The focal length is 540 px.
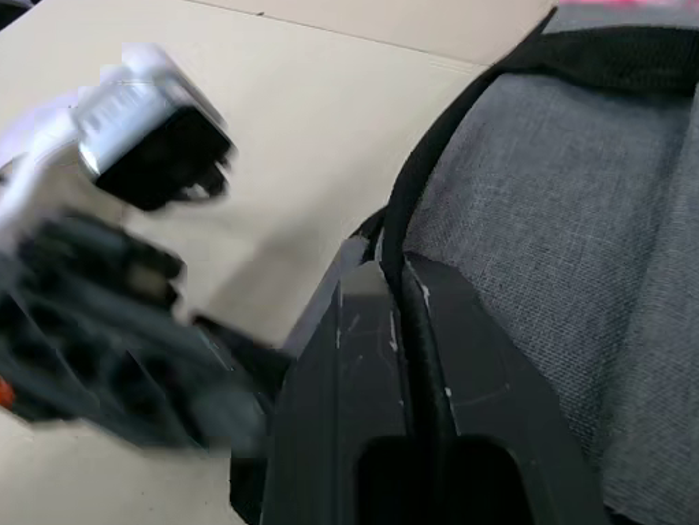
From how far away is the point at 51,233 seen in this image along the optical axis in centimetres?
15.7

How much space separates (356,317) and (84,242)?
4.51 inches

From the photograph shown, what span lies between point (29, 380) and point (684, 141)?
161 millimetres

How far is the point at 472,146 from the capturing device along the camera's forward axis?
123 millimetres

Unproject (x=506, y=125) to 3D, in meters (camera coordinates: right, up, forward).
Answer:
(0.038, 0.033, 0.127)

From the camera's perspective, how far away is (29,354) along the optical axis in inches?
5.36

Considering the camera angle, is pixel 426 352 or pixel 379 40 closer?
pixel 426 352

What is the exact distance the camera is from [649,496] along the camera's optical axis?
76 millimetres

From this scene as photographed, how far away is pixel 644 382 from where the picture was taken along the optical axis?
0.084 meters

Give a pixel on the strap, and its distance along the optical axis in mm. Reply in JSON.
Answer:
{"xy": [405, 205], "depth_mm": 103}

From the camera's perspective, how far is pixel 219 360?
11.6cm

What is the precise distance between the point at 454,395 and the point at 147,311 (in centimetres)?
9.3

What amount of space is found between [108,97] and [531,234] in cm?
12.7

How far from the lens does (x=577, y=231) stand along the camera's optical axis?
107mm

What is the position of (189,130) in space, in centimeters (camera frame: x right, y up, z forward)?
(-5.1, 4.2, 17.0)

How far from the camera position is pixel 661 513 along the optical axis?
7.5cm

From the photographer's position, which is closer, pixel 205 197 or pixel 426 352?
pixel 426 352

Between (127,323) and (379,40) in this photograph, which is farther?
(379,40)
